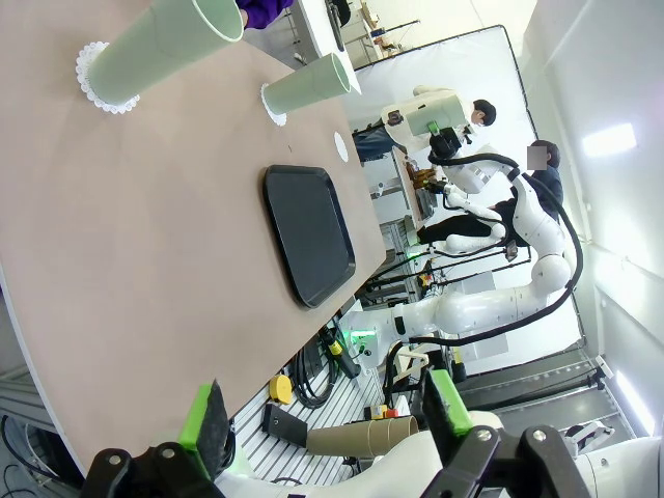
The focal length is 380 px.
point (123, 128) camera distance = 0.35 m
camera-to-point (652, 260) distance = 2.67 m
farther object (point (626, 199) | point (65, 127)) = point (626, 199)
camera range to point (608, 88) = 2.77 m
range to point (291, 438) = 0.73 m
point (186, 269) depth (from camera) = 0.41 m
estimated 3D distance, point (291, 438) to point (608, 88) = 4.15 m
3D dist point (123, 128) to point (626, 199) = 4.28 m
